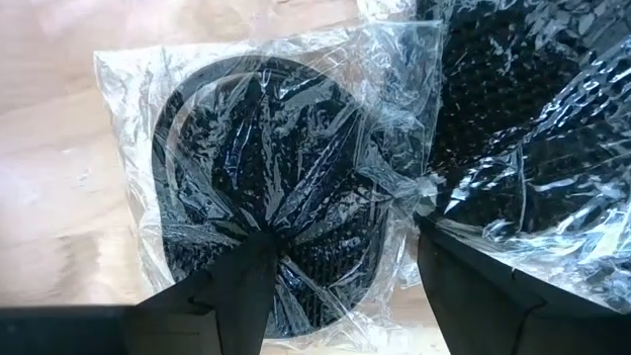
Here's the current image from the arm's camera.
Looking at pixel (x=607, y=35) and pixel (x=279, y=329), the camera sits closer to pixel (x=607, y=35).
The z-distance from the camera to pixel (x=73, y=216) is 12 centimetres.
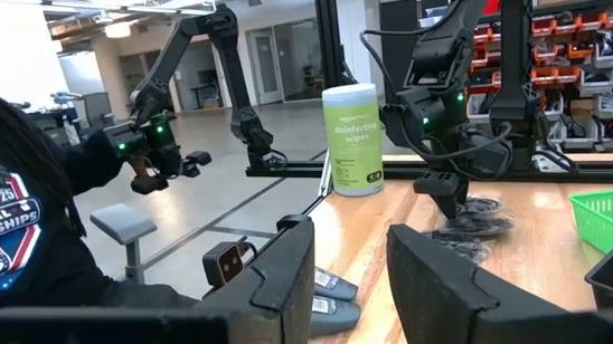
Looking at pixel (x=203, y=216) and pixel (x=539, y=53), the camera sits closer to pixel (x=539, y=53).
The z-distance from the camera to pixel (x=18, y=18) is 474 centimetres.
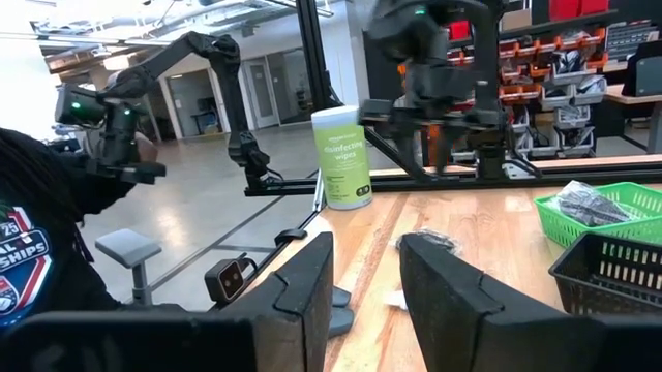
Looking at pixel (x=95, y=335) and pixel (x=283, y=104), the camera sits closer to pixel (x=95, y=335).
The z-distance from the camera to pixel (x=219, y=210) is 338 centimetres.
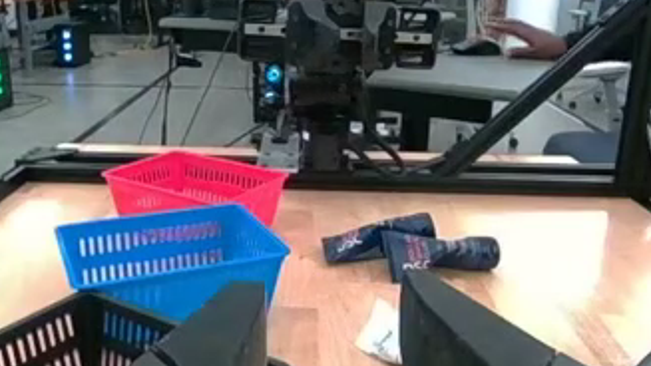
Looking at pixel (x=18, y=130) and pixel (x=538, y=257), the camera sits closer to pixel (x=538, y=257).
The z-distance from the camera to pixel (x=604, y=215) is 72 centimetres.
